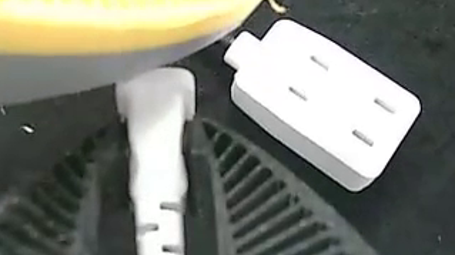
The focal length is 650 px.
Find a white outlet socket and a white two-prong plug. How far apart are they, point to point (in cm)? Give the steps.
White outlet socket: pixel (325, 101), depth ≈ 18.2 cm
White two-prong plug: pixel (154, 171), depth ≈ 11.5 cm
Difference in the image plane ≈ 4.3 cm
Depth difference = 18.2 − 11.5 = 6.7 cm
Total distance = √(difference in the image plane² + depth difference²) = √(4.3² + 6.7²) = 8.0 cm
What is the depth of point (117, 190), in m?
0.111
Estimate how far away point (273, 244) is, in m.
0.093
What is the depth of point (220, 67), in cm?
20.7
